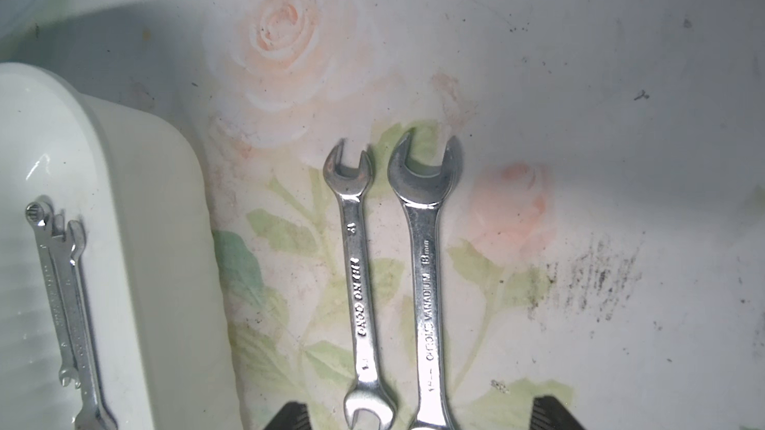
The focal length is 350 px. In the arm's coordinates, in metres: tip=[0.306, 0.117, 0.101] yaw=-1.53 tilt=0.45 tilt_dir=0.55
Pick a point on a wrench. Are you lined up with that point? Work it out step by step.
Wrench: pixel (421, 191)
Where the gripper would land: (450, 302)
Gap right in the picture ≈ -0.016 m
Gap up in the picture ≈ 0.054 m
Picture right, in the arm's axes = (cos(yaw), sin(yaw)) = (cos(-1.53), sin(-1.53)) = (0.041, -0.999)
Picture up, in the arm's axes = (-sin(yaw), cos(yaw)) = (0.999, 0.041)
Move = gap right × picture right + gap up × picture up = -0.016 × (0.041, -0.999) + 0.054 × (0.999, 0.041) = (0.053, 0.018) m
Target = tip + move = (0.306, 0.117) + (0.053, 0.018) = (0.359, 0.135) m
Length of the move = √(0.053² + 0.018²) = 0.056 m
Lined up (within 0.02 m)? 0.056 ≥ 0.02, so no
